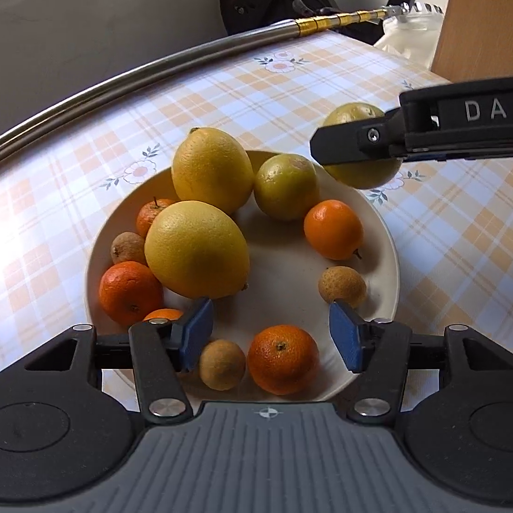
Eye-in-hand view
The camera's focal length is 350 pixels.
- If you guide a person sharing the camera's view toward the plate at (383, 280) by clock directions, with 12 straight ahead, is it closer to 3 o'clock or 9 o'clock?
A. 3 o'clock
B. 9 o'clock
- A
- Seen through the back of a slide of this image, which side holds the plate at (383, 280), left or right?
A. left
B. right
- A
